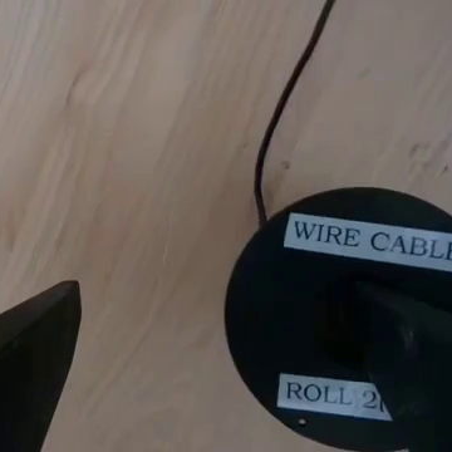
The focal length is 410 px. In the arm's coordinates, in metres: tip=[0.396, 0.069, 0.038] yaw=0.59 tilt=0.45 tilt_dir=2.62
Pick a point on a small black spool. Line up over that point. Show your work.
Small black spool: at (289, 319)
Going straight down, the gripper lands at: (225, 288)
Gap right in the image ≈ 0.020 m
Gap up in the image ≈ -0.005 m
Image right, in the arm's axes = (cos(yaw), sin(yaw)) = (cos(0.59), sin(0.59)) = (0.831, 0.556)
Image up, in the arm's axes = (-sin(yaw), cos(yaw)) = (-0.556, 0.831)
Move = gap right × image right + gap up × image up = 0.020 × (0.831, 0.556) + (-0.005) × (-0.556, 0.831) = (0.019, 0.007) m
New position = tip + move = (0.396, 0.069) + (0.019, 0.007) = (0.415, 0.076) m
Distance to move = √(0.019² + 0.007²) = 0.02025 m
Already lined up (within 0.02 m)? 0.02025 ≥ 0.02, so no
